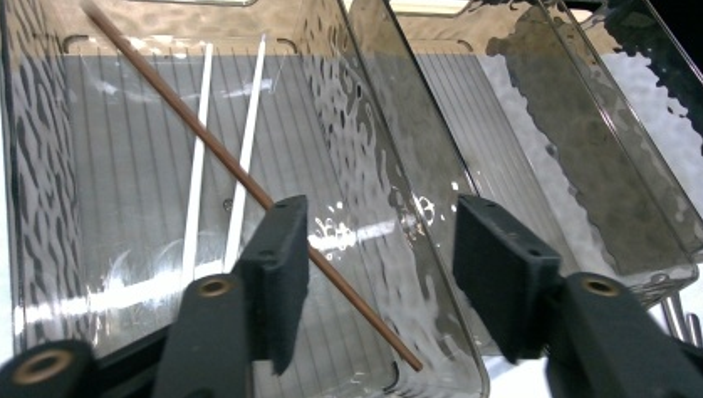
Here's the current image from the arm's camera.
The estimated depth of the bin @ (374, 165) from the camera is 0.204 metres.
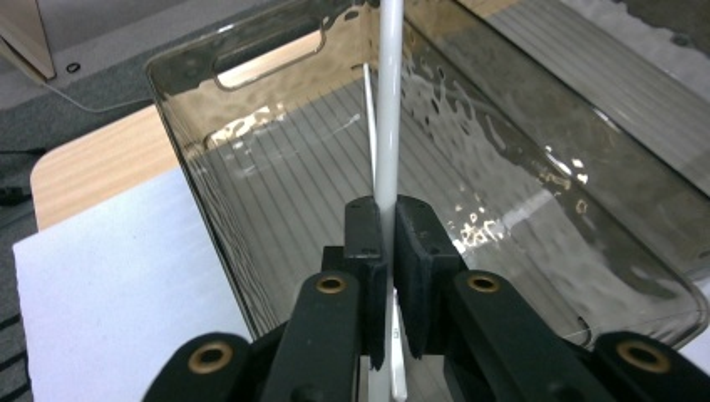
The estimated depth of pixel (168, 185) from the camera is 0.267 metres.
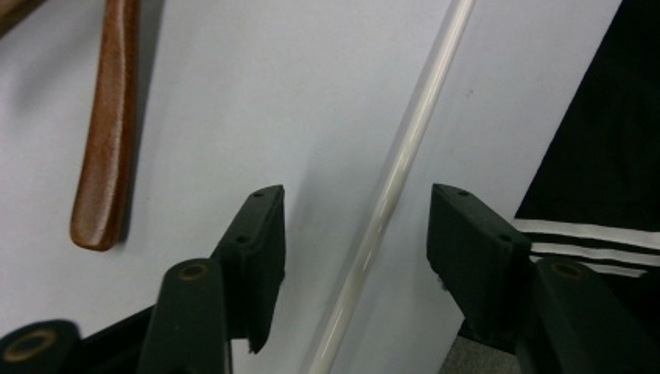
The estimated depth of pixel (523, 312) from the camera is 0.068 metres.
